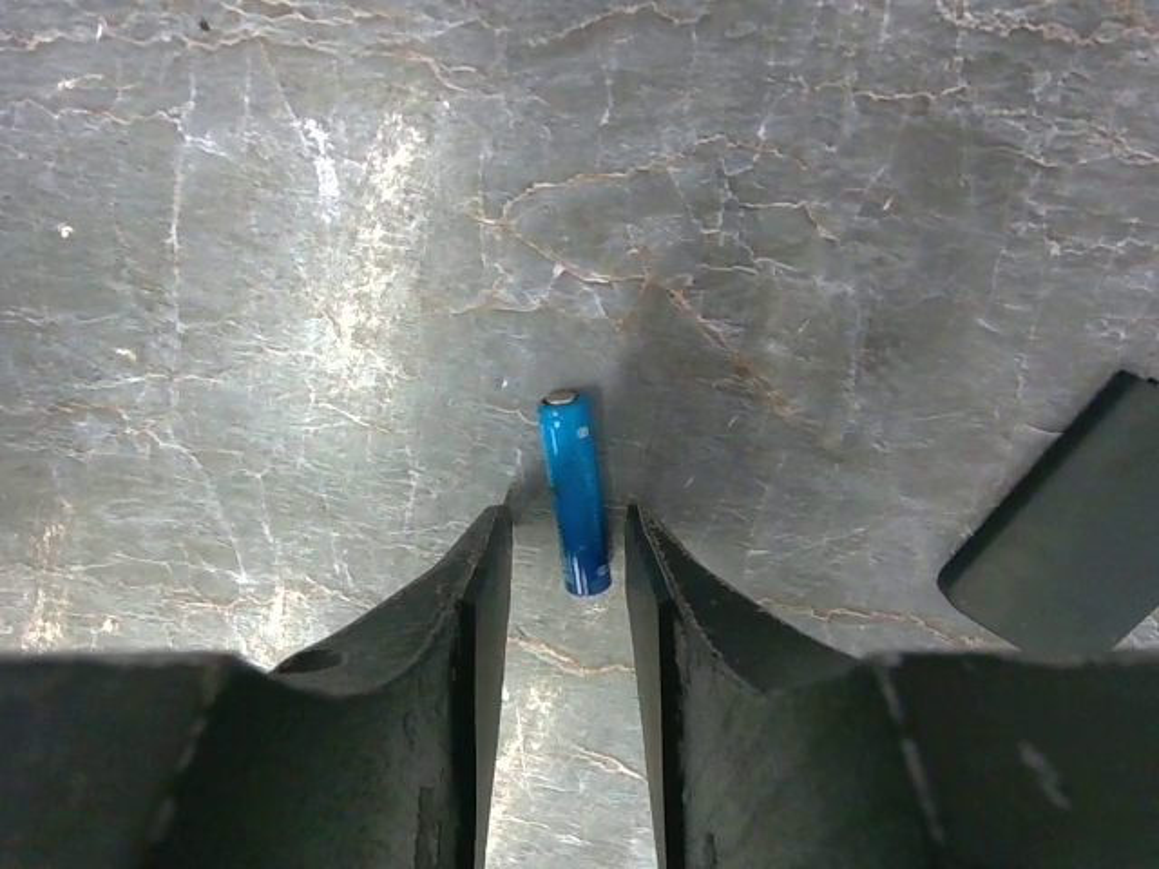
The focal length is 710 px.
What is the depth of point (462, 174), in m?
0.131
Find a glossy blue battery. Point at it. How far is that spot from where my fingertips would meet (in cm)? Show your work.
Where the fingertips would meet: at (565, 522), depth ≈ 14.9 cm
Glossy blue battery: at (565, 411), depth ≈ 13.8 cm
Forward = object depth - fingertip depth = 13.8 - 14.9 = -1.1 cm
Right of the fingertips ≈ 0.0 cm
Down from the fingertips ≈ -2.3 cm
Distance = √(forward² + right² + down²) = √((-1.1)² + 0.0² + (-2.3)²) = 2.5 cm
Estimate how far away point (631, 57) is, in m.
0.121
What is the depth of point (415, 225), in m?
0.135
